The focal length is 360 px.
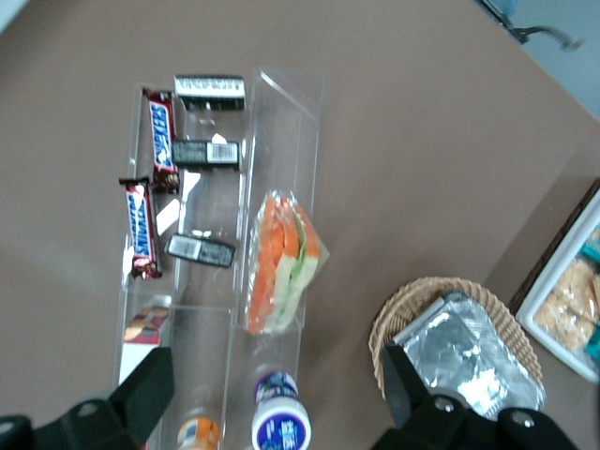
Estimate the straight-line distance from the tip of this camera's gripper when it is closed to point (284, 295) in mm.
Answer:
185

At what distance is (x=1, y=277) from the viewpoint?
0.50 meters

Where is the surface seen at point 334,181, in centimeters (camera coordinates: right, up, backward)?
(4.6, 6.8, -55.7)

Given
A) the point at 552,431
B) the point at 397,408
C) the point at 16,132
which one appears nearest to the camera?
the point at 552,431

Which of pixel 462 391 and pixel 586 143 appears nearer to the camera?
pixel 462 391

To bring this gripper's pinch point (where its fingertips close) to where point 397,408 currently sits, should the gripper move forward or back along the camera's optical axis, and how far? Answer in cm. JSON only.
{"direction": "back", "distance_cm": 4.0}

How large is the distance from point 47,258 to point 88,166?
0.14 meters

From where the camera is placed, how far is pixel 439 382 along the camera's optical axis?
1.776ft

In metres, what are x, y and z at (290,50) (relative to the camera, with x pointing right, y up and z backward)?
(-0.021, 0.263, -0.539)

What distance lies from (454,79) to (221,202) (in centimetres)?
41.7

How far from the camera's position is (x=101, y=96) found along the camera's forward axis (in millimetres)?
506

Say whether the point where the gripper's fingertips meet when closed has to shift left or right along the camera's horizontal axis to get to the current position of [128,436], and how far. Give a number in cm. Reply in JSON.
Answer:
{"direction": "left", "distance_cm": 3.1}

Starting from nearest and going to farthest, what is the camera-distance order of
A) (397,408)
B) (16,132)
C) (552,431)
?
(552,431) → (397,408) → (16,132)

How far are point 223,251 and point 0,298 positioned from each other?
35.6cm

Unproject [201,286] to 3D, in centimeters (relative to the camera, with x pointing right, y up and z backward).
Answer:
(-15.1, -8.9, -53.0)

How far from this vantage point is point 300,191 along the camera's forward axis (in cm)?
55.1

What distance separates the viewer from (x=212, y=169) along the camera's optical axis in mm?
412

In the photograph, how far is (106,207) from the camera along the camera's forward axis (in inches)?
20.20

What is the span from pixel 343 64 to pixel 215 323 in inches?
17.26

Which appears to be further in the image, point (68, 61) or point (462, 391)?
point (462, 391)

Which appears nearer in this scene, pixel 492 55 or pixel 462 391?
pixel 462 391

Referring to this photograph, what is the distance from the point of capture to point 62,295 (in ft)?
1.67

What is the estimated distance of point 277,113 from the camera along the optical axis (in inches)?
21.29

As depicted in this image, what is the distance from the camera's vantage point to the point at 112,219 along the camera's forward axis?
1.689 feet

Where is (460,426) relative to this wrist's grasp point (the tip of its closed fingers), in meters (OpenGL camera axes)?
(0.048, 0.004, 0.067)

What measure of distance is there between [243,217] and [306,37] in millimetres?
287

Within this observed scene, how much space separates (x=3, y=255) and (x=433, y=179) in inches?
25.27
